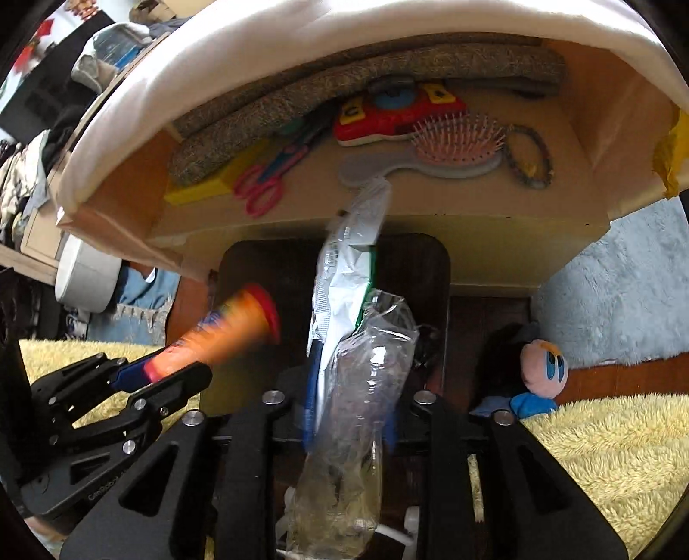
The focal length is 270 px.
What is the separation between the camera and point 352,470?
0.246 ft

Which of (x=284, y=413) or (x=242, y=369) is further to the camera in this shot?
(x=242, y=369)

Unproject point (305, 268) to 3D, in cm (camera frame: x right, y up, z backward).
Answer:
(-2.8, 1.1, -19.3)

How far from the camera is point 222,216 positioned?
0.780 ft

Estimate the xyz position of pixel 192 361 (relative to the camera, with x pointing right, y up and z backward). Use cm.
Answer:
(-8.7, -4.5, -13.1)

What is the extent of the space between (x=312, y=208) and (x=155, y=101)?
0.145 m

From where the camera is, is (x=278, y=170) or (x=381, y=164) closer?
(x=381, y=164)

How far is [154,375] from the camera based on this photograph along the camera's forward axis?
0.381ft

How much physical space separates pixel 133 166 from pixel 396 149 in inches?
12.54

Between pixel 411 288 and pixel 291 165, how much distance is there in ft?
0.503

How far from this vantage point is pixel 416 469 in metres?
0.131

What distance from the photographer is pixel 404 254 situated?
0.170m

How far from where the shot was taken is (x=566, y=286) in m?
0.300

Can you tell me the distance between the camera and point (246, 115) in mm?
173

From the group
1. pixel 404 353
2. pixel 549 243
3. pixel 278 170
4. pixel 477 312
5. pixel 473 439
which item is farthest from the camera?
pixel 477 312

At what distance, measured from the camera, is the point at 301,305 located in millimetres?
188

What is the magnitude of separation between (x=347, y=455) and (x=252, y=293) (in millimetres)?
126

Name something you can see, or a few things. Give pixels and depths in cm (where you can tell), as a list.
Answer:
- crumpled clear plastic bag [366,387]
- silver foil wrapper [344,275]: 11.2 cm
